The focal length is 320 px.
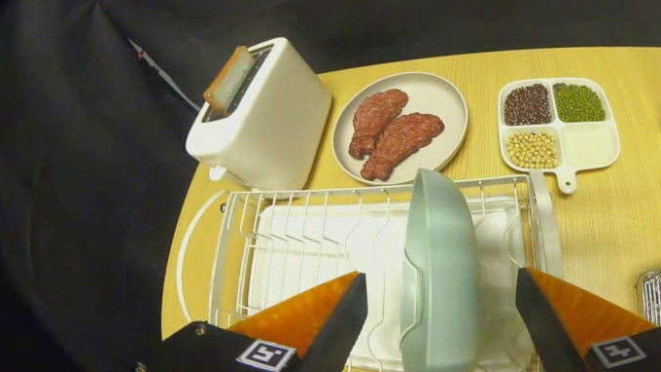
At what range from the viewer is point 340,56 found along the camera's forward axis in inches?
24.95

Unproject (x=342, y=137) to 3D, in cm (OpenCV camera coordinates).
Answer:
(1.7, -8.3, 48.0)

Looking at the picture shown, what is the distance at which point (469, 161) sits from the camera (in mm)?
373

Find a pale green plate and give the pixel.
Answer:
(440, 284)

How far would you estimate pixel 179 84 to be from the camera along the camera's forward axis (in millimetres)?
839

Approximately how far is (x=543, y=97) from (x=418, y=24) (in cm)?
29.8

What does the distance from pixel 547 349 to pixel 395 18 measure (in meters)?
0.601

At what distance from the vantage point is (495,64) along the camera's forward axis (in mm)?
425

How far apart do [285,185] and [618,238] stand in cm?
42.4

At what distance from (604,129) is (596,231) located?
0.507 ft

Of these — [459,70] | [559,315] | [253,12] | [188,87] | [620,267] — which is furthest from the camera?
[188,87]

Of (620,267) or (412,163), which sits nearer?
(620,267)

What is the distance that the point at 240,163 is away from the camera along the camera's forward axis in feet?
1.269

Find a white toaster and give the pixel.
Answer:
(262, 118)

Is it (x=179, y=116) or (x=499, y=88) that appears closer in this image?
(x=499, y=88)

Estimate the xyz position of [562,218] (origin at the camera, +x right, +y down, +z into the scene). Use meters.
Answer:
(0.249, 0.050, 0.283)

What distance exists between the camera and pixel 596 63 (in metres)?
0.330

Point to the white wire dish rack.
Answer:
[282,241]

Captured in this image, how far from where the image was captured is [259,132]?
1.285 feet

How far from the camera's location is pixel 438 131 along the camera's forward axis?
15.88 inches
